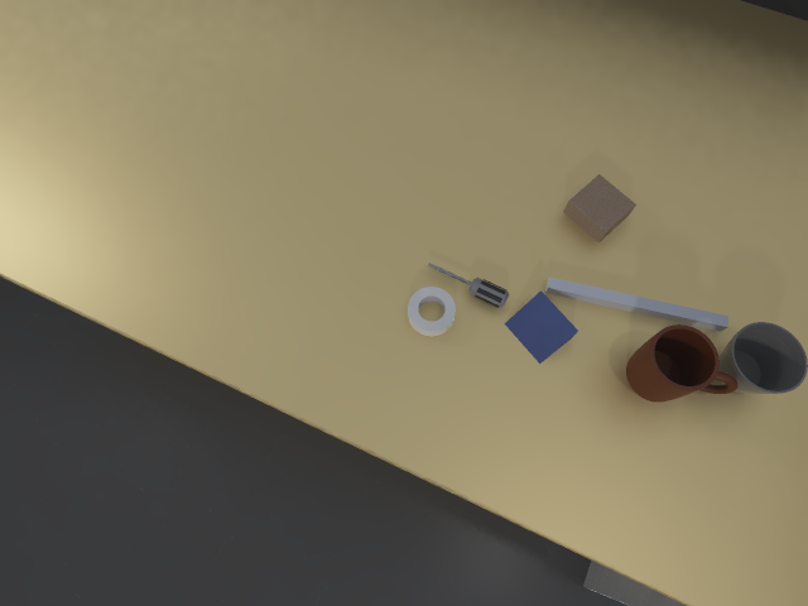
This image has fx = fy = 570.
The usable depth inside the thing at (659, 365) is 7.4 cm.
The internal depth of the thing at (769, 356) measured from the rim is 5.9 cm.
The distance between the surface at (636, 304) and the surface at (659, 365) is 7.5 cm.
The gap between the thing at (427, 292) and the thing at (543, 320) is 6.1 cm.
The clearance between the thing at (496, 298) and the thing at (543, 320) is 1.6 cm.
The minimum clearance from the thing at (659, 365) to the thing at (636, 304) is 3.8 cm.
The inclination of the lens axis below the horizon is 69°.
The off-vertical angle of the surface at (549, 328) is 60°.
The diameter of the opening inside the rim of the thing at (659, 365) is 6.2 cm.
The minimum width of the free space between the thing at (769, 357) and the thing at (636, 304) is 1.9 cm.
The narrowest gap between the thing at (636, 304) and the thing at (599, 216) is 6.9 cm.
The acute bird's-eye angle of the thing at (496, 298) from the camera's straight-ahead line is 61°.
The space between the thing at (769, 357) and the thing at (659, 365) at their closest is 0.6 cm.
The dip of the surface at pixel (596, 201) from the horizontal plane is 0°.
